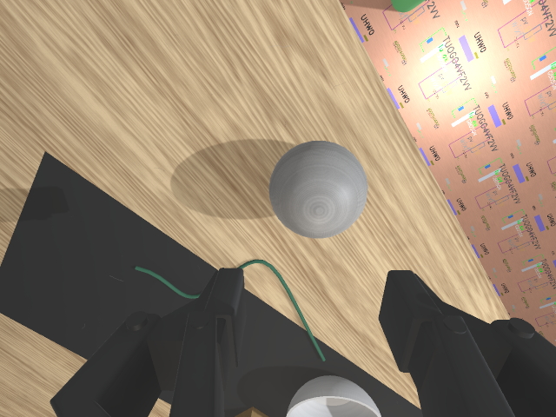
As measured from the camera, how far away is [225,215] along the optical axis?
0.24 metres

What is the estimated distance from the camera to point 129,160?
224mm

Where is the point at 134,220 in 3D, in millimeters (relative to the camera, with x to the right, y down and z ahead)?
(-135, 11, 249)

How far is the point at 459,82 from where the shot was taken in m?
0.87

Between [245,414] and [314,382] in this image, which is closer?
[314,382]

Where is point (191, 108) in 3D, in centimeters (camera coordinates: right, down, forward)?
(-6.6, -7.6, 20.1)

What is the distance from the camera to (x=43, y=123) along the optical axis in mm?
217

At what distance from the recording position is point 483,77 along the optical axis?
33.69 inches

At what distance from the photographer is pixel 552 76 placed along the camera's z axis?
0.84 m

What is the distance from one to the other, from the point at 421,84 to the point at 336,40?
88.6cm

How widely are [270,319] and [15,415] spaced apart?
0.50 metres

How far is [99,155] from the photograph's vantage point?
0.736 feet

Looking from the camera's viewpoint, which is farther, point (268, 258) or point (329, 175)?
point (268, 258)

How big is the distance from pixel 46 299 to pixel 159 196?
213mm

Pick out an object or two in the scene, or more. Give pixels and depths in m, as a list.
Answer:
- ball (318, 189): 0.150 m
- bowl (332, 405): 0.333 m

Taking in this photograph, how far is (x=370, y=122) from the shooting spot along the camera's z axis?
19.3cm

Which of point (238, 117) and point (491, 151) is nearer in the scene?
point (238, 117)

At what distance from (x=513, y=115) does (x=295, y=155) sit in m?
1.11
